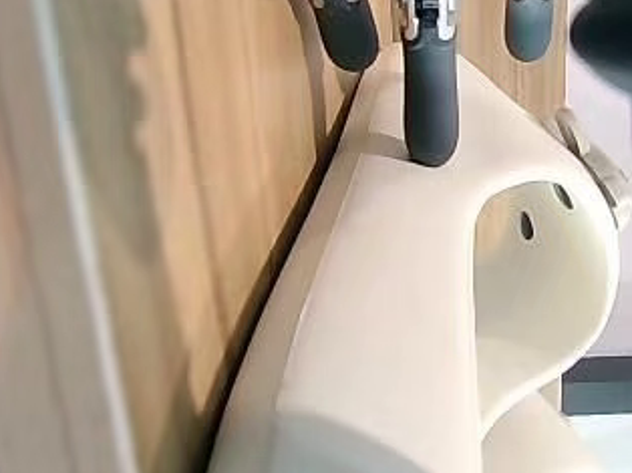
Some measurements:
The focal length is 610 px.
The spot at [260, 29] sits 10.4 cm from the camera.
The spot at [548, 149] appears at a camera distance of 14.8 cm.
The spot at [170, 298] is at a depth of 7.9 cm.
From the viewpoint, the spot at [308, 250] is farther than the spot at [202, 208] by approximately 2.2 cm.
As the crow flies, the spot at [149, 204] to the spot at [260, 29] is 4.3 cm.
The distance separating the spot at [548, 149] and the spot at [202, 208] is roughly 9.7 cm.
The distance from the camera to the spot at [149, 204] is 7.5 cm.
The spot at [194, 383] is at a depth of 8.5 cm.
